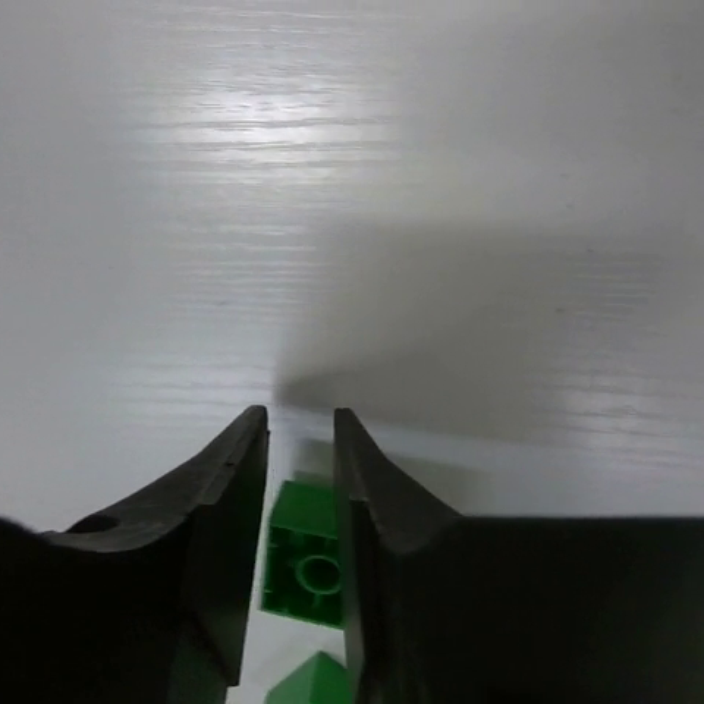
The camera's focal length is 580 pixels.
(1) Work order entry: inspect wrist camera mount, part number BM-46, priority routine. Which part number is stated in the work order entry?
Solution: Part number BM-46
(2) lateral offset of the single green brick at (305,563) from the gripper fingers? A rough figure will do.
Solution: Right 2 mm
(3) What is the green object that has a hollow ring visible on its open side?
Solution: It is a plastic toy building brick, seen with its underside exposed.
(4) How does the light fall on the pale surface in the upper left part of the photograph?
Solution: A bright, glossy reflection appears there and reveals the fine grain of the surface.
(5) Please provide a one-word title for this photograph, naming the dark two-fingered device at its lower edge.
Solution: Gripper
